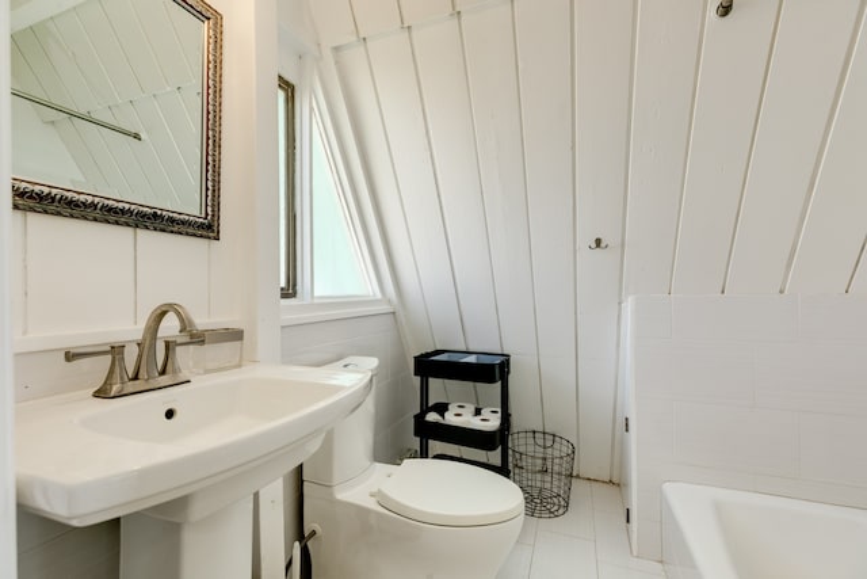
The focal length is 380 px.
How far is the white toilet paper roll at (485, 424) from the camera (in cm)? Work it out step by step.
Opposite edges: (469, 422), (499, 424)
Real size ≈ 13.8 cm
Size in the image = sqrt((499 - 469)^2 + (424 - 422)^2) = 30 px
Depth = focal length * real size / size in the image = 380 * 13.8 / 30 = 174.8 cm
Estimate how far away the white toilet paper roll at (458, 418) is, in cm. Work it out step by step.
Opposite edges: (444, 414), (473, 417)
Real size ≈ 13.5 cm
Size in the image = sqrt((473 - 444)^2 + (417 - 414)^2) = 29 px
Depth = focal length * real size / size in the image = 380 * 13.5 / 29 = 176.9 cm
